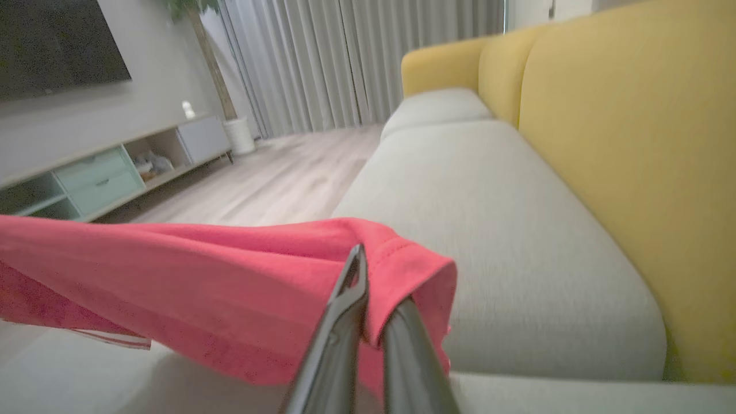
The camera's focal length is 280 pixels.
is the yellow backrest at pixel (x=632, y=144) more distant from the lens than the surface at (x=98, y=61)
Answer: No
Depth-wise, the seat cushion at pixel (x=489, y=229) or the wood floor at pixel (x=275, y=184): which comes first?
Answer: The seat cushion is nearer the lens.
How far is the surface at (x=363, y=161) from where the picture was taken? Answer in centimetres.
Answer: Estimated at 210.2 centimetres.
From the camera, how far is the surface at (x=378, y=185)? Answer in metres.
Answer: About 0.745 metres from the camera.
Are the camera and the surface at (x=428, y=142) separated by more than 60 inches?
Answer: No
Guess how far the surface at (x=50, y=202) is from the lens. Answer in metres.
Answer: 1.504 metres.
